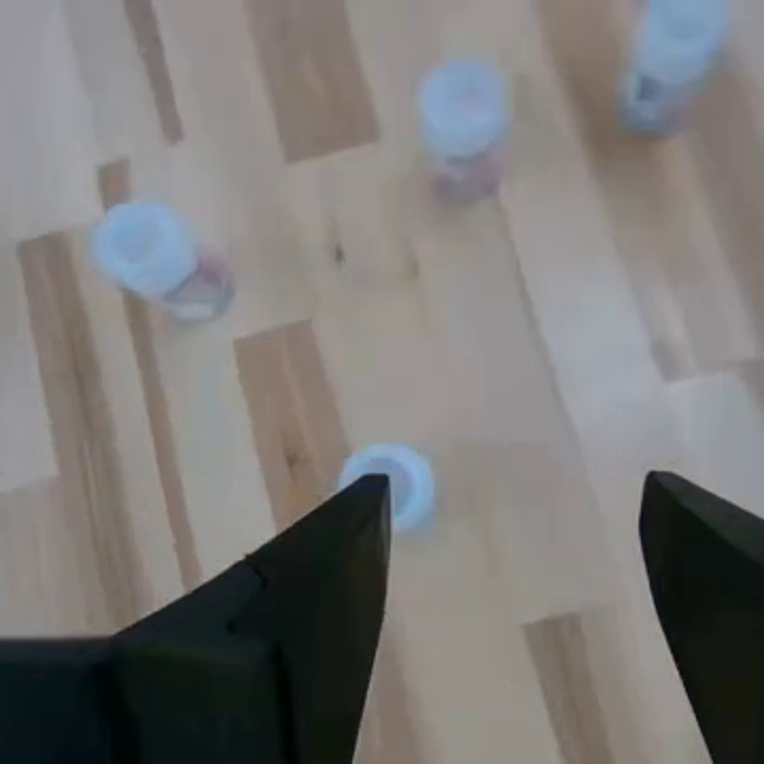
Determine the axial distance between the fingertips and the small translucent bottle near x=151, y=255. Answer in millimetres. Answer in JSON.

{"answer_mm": 161}

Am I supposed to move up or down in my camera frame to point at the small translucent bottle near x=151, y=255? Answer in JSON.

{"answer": "up"}

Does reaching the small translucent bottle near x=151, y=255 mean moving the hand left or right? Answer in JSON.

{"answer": "left"}

